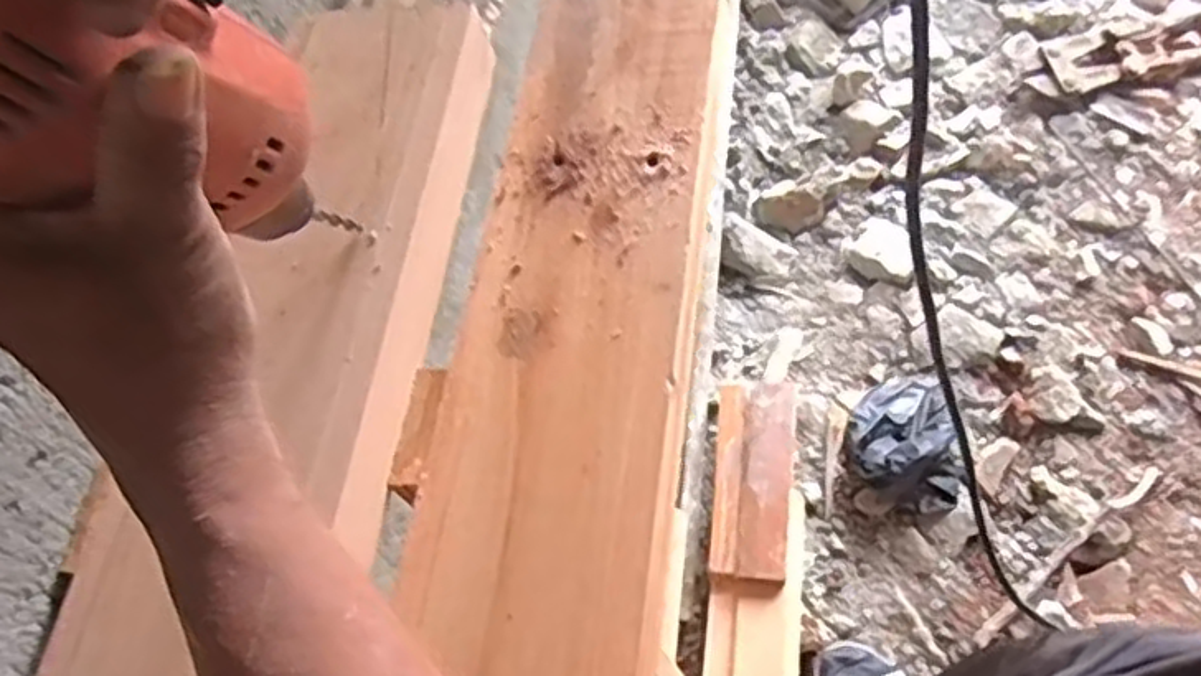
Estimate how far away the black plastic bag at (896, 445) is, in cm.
135.8
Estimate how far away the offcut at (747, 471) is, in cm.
128.1
